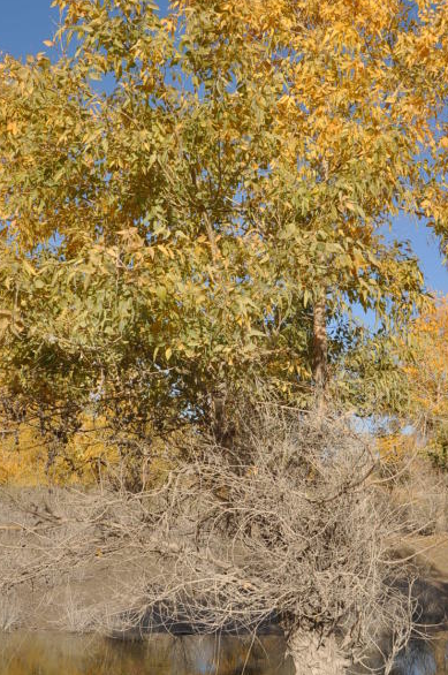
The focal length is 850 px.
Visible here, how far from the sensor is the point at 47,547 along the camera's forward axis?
354 inches

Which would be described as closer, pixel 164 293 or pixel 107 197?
pixel 164 293

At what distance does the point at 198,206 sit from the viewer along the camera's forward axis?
9.00m

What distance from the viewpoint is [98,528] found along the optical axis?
9037 millimetres

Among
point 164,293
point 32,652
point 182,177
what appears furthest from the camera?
point 32,652

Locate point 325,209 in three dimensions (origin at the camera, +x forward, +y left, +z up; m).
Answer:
(8.44, -1.01, 1.28)

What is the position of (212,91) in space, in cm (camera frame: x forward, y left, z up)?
(864, 12, 251)

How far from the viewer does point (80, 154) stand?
8.76 m

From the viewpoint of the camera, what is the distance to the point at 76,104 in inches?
340

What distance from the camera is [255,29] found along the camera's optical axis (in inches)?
393

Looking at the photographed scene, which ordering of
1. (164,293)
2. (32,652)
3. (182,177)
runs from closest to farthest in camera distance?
(164,293) → (182,177) → (32,652)

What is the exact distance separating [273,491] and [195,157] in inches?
137

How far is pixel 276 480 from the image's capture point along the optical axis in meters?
8.45

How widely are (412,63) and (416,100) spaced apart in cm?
42

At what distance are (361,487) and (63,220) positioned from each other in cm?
425

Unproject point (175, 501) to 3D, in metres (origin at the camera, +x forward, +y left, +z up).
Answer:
(8.75, 0.49, -1.66)

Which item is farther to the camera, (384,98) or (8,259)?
(384,98)

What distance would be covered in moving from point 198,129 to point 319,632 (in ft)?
17.6

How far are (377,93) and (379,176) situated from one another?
99cm

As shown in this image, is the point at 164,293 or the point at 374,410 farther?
the point at 374,410

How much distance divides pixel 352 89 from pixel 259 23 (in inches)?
51.4

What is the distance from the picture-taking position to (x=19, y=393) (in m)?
9.58

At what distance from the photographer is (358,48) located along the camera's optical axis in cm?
951
